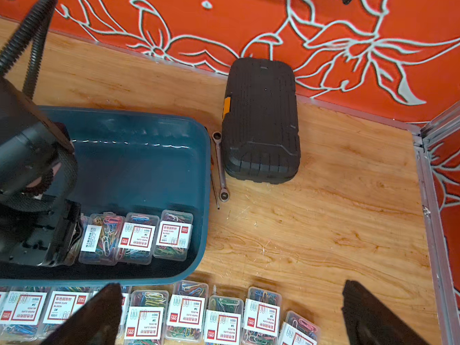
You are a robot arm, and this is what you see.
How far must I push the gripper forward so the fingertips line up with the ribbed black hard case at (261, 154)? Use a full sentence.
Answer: For the fingertips to be even with the ribbed black hard case at (261, 154), the arm must advance 30cm.
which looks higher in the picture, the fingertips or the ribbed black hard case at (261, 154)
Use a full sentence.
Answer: In the picture, the ribbed black hard case at (261, 154) appears higher than the fingertips.
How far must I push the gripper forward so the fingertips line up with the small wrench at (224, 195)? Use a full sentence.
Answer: For the fingertips to be even with the small wrench at (224, 195), the arm must advance 30cm.
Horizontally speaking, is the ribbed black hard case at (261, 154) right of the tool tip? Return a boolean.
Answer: true
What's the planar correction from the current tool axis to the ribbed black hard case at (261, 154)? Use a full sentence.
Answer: The alignment correction needed for the ribbed black hard case at (261, 154) in the gripper's frame is 5cm to the right and 8cm down.
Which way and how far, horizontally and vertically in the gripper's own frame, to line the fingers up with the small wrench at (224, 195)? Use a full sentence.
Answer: In the gripper's frame, pointing the fingers straight at the small wrench at (224, 195) calls for a shift of 2cm to the left and 15cm down.
